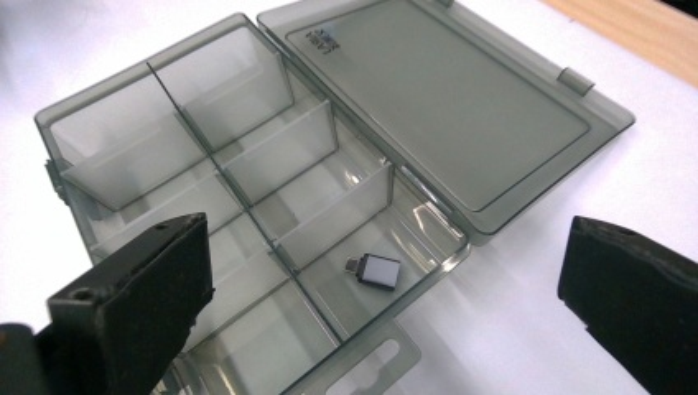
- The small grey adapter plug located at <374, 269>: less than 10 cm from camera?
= no
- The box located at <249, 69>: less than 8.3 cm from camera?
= no
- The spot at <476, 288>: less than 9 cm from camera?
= no
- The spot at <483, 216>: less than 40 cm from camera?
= yes
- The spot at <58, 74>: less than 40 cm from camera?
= yes
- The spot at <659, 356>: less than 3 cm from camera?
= no
